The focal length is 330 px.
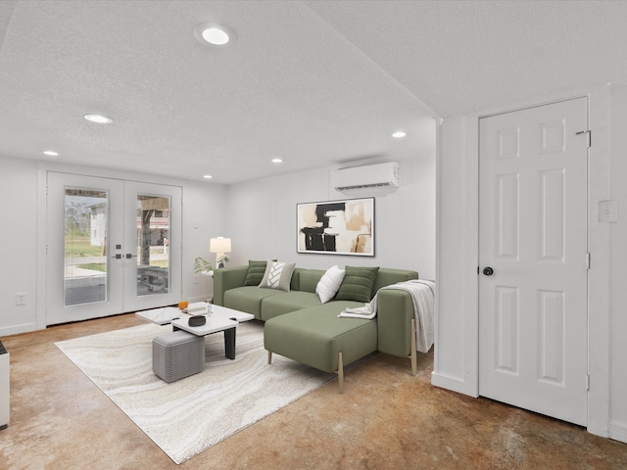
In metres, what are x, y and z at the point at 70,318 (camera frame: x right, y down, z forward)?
(-3.46, 1.19, 4.65)

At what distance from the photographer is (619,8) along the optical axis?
132 cm

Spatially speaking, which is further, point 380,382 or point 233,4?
point 380,382

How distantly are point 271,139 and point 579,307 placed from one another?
9.64 ft

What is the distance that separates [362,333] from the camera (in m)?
2.90

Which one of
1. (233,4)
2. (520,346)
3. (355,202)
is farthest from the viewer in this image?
(355,202)

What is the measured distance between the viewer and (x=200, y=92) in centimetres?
231

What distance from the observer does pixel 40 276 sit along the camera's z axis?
4.38 m

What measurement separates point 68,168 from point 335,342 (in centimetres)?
451

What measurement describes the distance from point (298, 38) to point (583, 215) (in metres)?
2.06

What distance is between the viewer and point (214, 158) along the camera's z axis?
4.29 meters

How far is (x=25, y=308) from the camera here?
428 centimetres

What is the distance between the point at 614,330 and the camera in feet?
6.58

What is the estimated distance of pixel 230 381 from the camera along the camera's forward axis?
2.78 m

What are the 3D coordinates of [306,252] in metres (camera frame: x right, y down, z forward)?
(-0.11, 0.27, 5.10)

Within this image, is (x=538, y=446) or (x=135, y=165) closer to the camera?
(x=538, y=446)

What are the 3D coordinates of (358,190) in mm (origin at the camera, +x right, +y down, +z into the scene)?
(608, -608, 4465)

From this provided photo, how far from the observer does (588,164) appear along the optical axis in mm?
2078

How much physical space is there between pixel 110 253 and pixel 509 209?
5240 millimetres

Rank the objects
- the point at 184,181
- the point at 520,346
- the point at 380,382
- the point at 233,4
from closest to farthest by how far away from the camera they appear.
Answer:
1. the point at 233,4
2. the point at 520,346
3. the point at 380,382
4. the point at 184,181

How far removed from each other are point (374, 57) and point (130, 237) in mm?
4845

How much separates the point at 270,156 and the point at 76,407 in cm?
313

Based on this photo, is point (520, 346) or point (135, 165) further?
point (135, 165)
